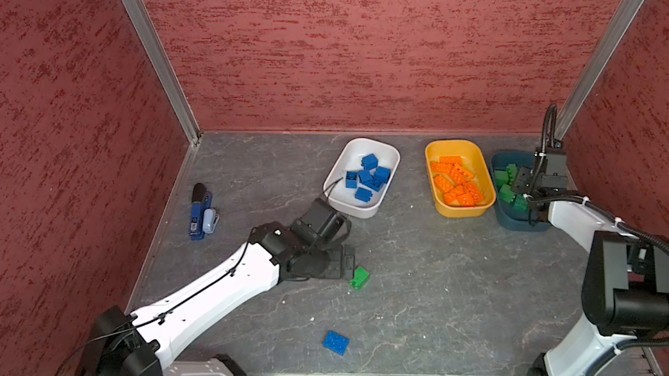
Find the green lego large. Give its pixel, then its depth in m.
(359, 276), 0.904 m
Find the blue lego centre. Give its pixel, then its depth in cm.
(381, 175), 109.7 cm
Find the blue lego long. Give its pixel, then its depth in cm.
(370, 160), 114.2 cm
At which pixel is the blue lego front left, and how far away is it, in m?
(335, 342), 0.812 m
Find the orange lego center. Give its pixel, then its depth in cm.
(441, 180), 109.8 cm
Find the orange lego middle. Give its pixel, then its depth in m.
(457, 198), 1.079 m
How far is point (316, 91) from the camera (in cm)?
113.6
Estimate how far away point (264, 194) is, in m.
1.09
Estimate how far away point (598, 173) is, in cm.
107.5
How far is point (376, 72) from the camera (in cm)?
108.4
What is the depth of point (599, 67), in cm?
104.5
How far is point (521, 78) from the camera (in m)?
1.11
